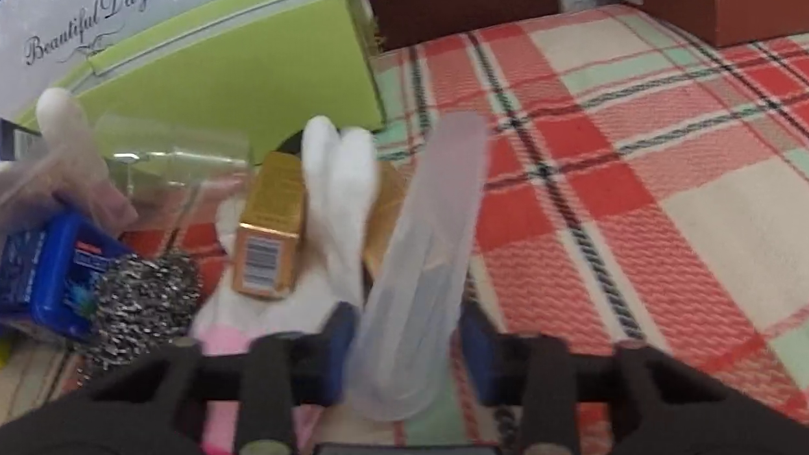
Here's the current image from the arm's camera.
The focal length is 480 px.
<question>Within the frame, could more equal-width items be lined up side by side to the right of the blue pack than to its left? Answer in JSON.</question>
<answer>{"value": "yes"}</answer>
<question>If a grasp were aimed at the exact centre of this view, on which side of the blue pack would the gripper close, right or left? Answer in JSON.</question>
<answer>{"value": "right"}</answer>
